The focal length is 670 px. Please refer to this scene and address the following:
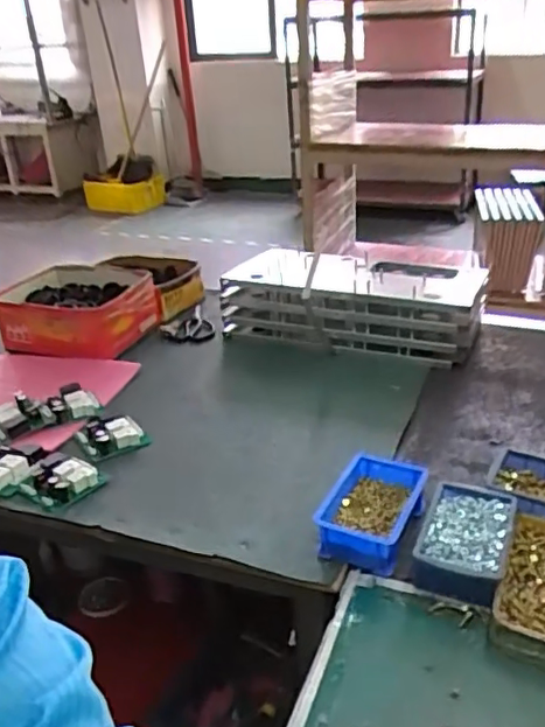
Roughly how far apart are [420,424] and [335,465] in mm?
189

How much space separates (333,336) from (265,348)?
0.128 m

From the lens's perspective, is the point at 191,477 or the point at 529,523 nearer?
the point at 529,523

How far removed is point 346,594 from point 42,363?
2.502 feet

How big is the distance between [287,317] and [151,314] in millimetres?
271

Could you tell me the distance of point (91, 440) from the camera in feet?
3.216

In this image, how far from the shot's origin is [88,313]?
1194mm

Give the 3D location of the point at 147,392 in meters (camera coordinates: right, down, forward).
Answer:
(-0.206, 0.049, 1.114)

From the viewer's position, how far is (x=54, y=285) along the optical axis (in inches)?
54.82

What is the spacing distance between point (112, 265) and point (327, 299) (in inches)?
18.47

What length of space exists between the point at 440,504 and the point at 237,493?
0.273m

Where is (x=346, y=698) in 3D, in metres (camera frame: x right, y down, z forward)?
(0.068, 0.310, 0.605)

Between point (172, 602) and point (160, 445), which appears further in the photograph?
point (172, 602)

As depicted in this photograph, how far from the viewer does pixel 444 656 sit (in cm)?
64.4

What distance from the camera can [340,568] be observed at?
0.753 m

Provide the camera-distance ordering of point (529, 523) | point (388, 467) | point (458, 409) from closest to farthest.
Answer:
point (529, 523), point (388, 467), point (458, 409)

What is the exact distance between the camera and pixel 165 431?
103.2cm

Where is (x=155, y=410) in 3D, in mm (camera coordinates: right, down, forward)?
(-183, 73, 1056)

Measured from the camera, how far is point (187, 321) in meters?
1.395

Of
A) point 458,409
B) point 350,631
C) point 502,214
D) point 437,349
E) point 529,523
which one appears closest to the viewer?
point 350,631

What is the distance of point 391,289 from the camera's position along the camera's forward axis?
1.169 m

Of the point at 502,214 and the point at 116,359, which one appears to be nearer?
the point at 116,359

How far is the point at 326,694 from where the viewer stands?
60.9 cm
